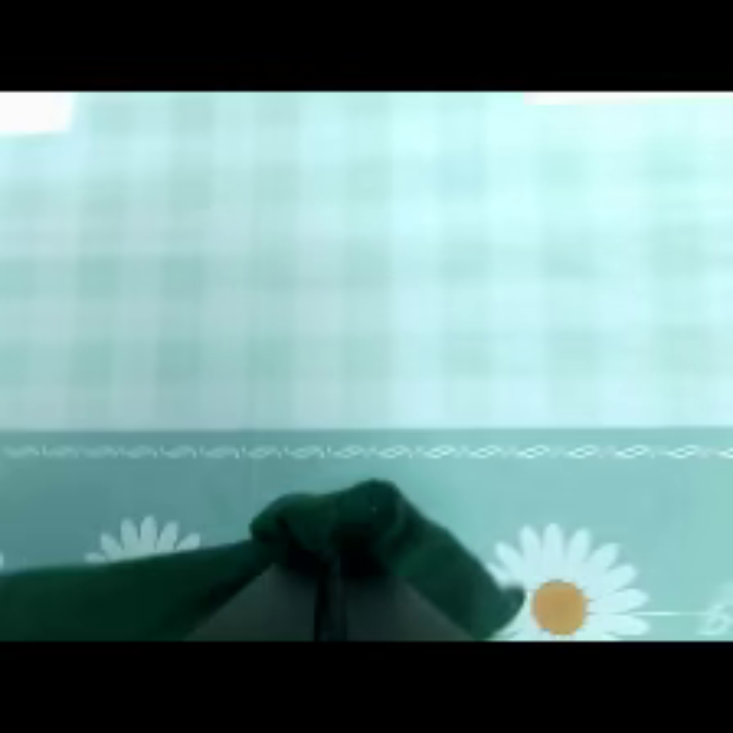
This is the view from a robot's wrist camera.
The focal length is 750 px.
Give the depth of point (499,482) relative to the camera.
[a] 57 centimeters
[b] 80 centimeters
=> a
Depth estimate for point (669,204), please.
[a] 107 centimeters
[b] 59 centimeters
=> b
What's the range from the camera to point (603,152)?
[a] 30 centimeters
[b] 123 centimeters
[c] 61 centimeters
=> c
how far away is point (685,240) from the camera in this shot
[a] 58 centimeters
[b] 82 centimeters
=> a
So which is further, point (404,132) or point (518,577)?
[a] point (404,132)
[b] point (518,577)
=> a
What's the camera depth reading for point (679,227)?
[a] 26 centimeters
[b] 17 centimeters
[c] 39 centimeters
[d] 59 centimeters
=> d
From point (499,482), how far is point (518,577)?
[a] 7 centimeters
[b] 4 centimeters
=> a
